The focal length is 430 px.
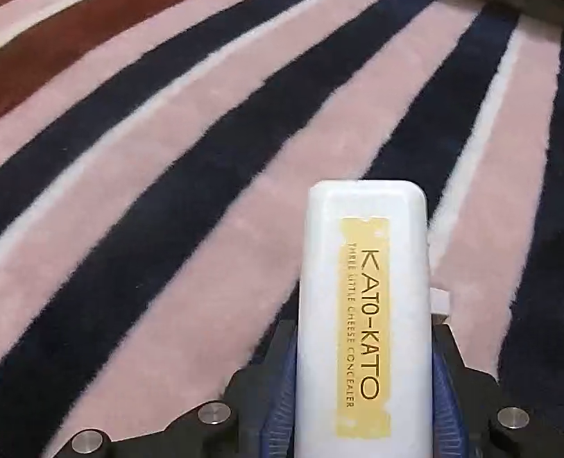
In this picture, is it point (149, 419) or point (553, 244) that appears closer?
point (149, 419)

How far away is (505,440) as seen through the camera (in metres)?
0.07

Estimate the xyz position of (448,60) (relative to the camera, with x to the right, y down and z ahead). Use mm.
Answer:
(96, -102, 226)

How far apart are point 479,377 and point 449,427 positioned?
0.01 metres

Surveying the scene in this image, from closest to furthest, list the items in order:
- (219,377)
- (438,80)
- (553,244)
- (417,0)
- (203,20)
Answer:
(219,377) → (553,244) → (438,80) → (203,20) → (417,0)

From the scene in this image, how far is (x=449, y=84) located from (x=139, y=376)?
20.3cm

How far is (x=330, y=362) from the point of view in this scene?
0.10m

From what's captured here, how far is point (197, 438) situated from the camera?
2.89 inches

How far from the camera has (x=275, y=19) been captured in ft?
0.79

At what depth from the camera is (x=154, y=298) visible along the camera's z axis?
13.1 centimetres

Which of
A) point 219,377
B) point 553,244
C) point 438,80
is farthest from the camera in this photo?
point 438,80

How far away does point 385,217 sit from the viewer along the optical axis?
0.373 ft

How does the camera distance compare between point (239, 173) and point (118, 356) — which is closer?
point (118, 356)

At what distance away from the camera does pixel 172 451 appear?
0.228 ft

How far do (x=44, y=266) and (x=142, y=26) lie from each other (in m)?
0.16

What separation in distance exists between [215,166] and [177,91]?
0.176 ft

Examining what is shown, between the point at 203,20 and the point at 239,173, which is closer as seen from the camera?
the point at 239,173

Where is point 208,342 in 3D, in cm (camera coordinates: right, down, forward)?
(-2.3, 3.4, 12.4)

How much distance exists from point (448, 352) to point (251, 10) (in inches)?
9.21

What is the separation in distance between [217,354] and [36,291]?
6.8cm

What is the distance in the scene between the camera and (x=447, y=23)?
0.26 metres

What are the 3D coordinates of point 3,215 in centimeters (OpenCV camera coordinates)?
(-11.3, -0.5, 14.5)

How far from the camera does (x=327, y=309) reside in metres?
0.11
